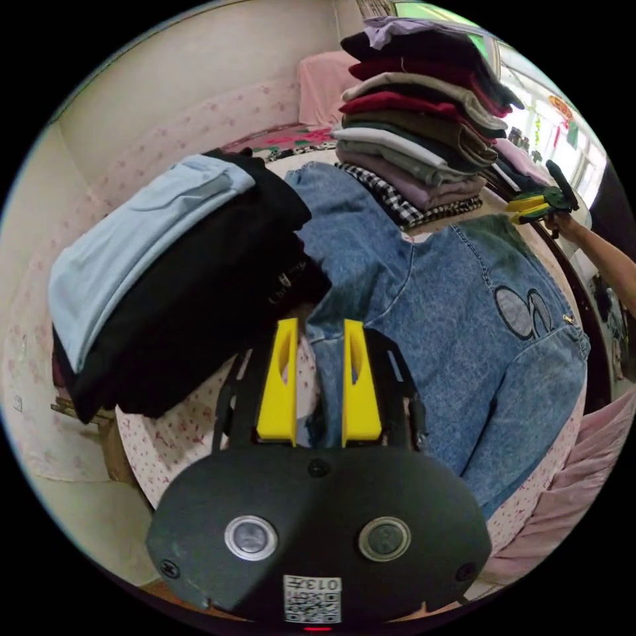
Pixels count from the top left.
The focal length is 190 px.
Straight-line distance, the surface at (153, 299) to the surface at (432, 291): 38.0 centimetres.
The depth of the surface at (199, 207) is 14.4 centimetres.
The surface at (267, 232) appears at a camera distance of 17.5 centimetres.
In this image, the depth of the surface at (153, 299) is roughly 13.6 centimetres.
The photo places the surface at (467, 317) at a depth of 25.9 centimetres.
From where the picture was taken, the surface at (398, 277) is about 28.7 centimetres away.
The photo places the surface at (207, 418) at a depth of 24.7 centimetres.
From where the picture was taken, the surface at (432, 291) is about 28.0 centimetres away.
